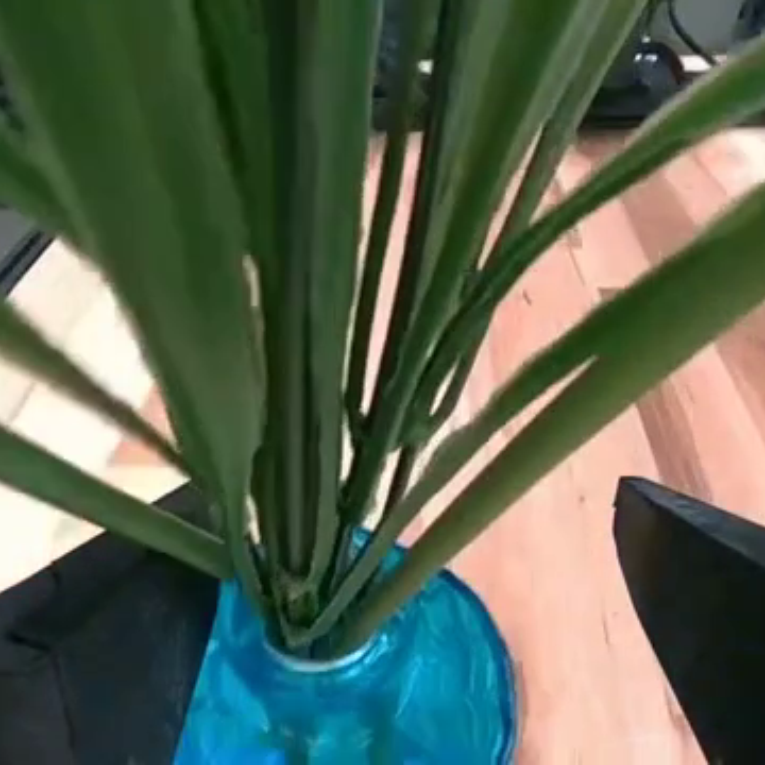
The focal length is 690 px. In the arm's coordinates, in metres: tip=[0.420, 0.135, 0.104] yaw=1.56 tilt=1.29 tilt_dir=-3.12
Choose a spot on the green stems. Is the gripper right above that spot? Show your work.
Green stems: at (311, 321)
Where the gripper would land: (435, 591)
Error right in the image ≈ -0.012 m
Error up in the image ≈ -0.020 m, ignoring height (the point only appears above the landing spot because of the viewpoint)
Image right, in the arm's axes = (cos(yaw), sin(yaw)) = (cos(1.56), sin(1.56)) = (0.011, 1.000)
Image up, in the arm's axes = (-sin(yaw), cos(yaw)) = (-1.000, 0.011)
Move = error right * image right + error up * image up = -0.012 * (0.011, 1.000) + (-0.020) * (-1.000, 0.011) = (0.020, -0.012) m
Target = tip + move = (0.420, 0.135) + (0.020, -0.012) = (0.440, 0.123) m
Distance to move = sqrt(0.020^2 + (-0.012)^2) = 0.023 m
Lined up (within 0.02 m)? 0.023 >= 0.02, so no
